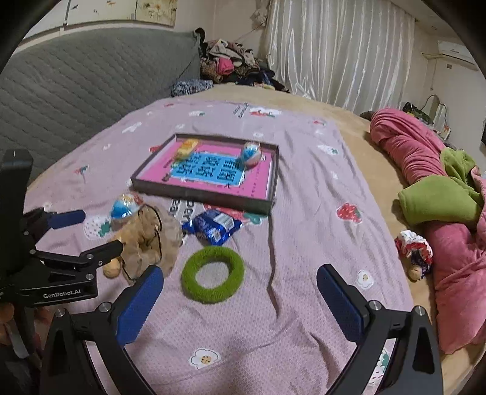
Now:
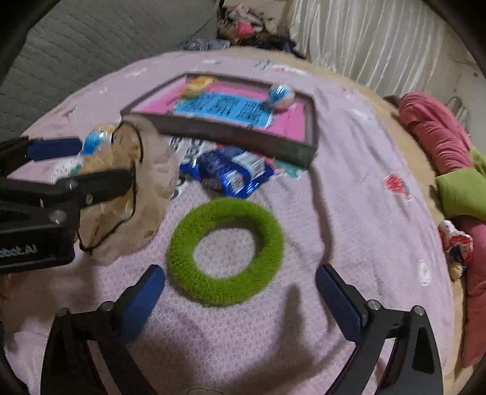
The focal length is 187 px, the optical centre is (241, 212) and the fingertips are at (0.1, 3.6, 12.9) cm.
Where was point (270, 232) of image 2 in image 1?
[236, 264]
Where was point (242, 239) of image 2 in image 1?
[221, 268]
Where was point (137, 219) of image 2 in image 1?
[163, 261]
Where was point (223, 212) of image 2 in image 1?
[209, 254]
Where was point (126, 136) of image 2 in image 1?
[148, 212]
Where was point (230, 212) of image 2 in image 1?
[213, 254]
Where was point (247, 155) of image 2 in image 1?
[223, 215]
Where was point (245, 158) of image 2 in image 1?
[222, 218]
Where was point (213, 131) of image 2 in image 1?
[200, 195]
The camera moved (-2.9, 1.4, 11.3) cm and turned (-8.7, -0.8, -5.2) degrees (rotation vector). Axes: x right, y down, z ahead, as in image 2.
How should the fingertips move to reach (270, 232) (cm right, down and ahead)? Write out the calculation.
In image 1: (236, 264)
Lens distortion: small
Without the rotation = (236, 264) rotated by (8.7, 0.8, 5.2) degrees = (235, 234)
Shift in x = 235 - 270 = -35 px
Pixels from centre = 235 - 241 = -6 px
Depth = (focal length * move right - pixels from centre * move ahead) / shift = (187 * (-2.9) - (-6) * 11.3) / (-35) = (-542.3 - (-67.8)) / (-35) = -474.5 / (-35) = 13.6 cm
Right of the camera = (x - centre x) * depth / focal length = (270 - 241) * 13.6 / 187 = 2.1 cm
Down from the camera = (y - centre y) * depth / focal length = (232 - 212) * 13.6 / 187 = 1.5 cm
From the fingertips = (right, down, depth) - fingertips = (2.1, 1.5, 13.6) - (0.1, 3.6, 12.9) = (2.0, -2.1, 0.7) cm
Would the fingertips close on that exact spot? no
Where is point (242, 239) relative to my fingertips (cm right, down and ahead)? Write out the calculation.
In image 1: (221, 268)
Lens distortion: small
Without the rotation = (221, 268) rotated by (8.7, 0.8, 5.2) degrees = (221, 236)
Shift in x = 221 - 242 = -21 px
Pixels from centre = 221 - 241 = -20 px
Depth = (focal length * move right - pixels from centre * move ahead) / shift = (187 * (-2.9) - (-20) * 11.3) / (-21) = (-542.3 - (-226)) / (-21) = -316.3 / (-21) = 15.1 cm
Right of the camera = (x - centre x) * depth / focal length = (242 - 241) * 15.1 / 187 = 0.1 cm
Down from the camera = (y - centre y) * depth / focal length = (239 - 212) * 15.1 / 187 = 2.2 cm
From the fingertips = (right, down, depth) - fingertips = (0.1, 2.2, 15.1) - (0.1, 3.6, 12.9) = (0.0, -1.4, 2.2) cm
Would the fingertips close on that exact spot? no
